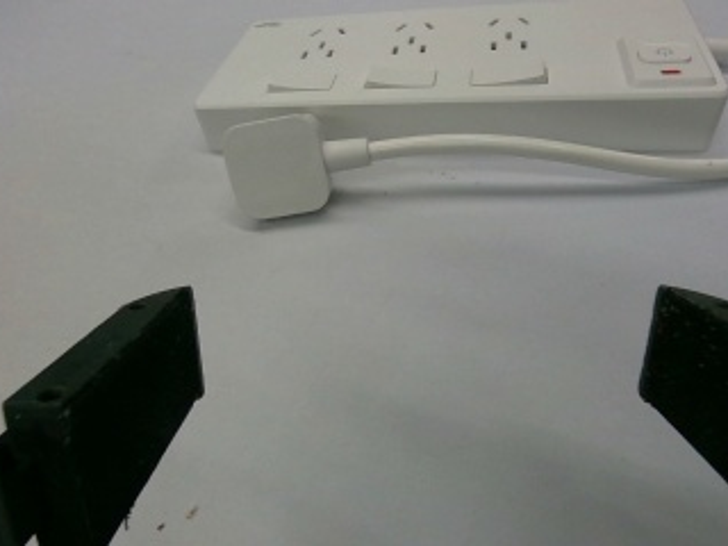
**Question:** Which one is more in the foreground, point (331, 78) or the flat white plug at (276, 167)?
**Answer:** The flat white plug at (276, 167) is nearer the lens.

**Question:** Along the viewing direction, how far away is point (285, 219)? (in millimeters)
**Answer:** It's roughly 197 millimeters from the lens.

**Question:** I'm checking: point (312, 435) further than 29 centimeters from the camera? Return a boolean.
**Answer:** false

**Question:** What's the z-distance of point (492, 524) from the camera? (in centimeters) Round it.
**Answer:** About 11 centimeters from the camera.

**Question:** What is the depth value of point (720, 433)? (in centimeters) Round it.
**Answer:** 8 centimeters, roughly.

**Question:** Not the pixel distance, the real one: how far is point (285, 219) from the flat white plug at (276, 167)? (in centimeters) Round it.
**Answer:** Around 2 centimeters.

